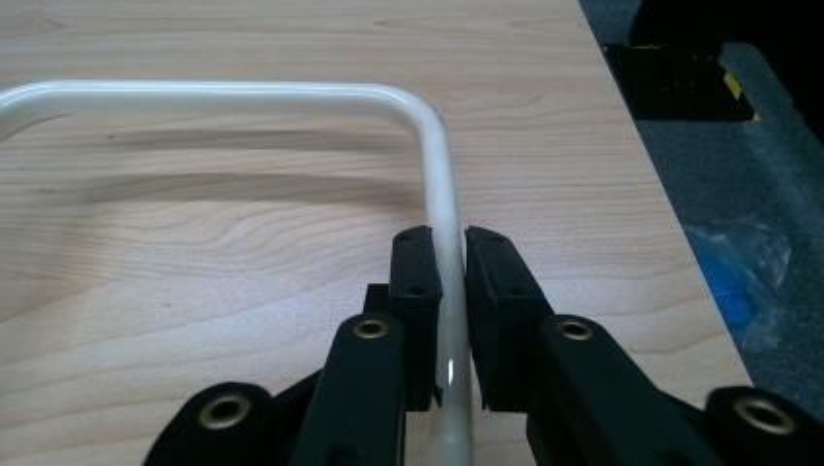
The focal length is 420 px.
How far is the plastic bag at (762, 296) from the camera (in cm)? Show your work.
Physical size ≈ 18.6 cm
Endpoints: (730, 223), (780, 336)
Size in the image = √((780 - 730)² + (336 - 223)²) = 124 px
Depth = focal length · physical size / size in the image = 420 · 18.6 / 124 = 63.0 cm
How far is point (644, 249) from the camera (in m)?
0.163
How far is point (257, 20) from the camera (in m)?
0.237
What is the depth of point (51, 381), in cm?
13.3
